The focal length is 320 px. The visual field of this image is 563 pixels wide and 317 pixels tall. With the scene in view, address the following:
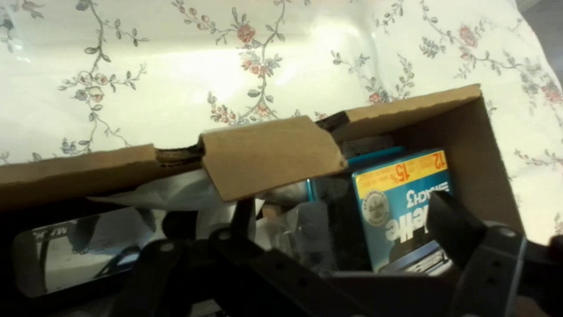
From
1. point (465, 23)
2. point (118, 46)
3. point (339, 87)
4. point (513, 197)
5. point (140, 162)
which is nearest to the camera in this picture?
point (140, 162)

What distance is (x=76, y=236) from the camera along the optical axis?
0.572 feet

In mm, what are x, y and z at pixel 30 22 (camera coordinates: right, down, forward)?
(-158, -87, 202)

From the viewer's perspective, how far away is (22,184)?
0.345ft

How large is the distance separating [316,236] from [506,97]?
284 mm

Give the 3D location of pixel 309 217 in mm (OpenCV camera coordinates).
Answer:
(14, 30, 172)

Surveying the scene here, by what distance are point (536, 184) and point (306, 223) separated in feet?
0.882

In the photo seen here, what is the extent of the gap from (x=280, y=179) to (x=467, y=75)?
0.953 feet

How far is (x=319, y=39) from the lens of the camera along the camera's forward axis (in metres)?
0.276

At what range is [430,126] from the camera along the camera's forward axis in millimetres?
228

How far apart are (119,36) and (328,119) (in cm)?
15.9

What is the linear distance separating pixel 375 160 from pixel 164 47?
0.166 meters

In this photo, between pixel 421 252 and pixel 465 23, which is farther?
pixel 465 23

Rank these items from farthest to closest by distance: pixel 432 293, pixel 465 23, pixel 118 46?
pixel 465 23, pixel 118 46, pixel 432 293

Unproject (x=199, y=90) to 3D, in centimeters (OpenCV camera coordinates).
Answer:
(-6.1, -5.1, 23.3)

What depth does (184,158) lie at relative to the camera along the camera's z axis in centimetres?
12.9

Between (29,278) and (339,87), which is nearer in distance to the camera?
(29,278)

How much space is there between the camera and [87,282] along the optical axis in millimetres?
170

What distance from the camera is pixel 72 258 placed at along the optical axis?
0.561 ft

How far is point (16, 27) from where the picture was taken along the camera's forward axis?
19.9cm

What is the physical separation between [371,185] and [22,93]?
8.46 inches

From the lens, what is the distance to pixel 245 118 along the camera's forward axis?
0.241 m

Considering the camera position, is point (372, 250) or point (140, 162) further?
point (372, 250)
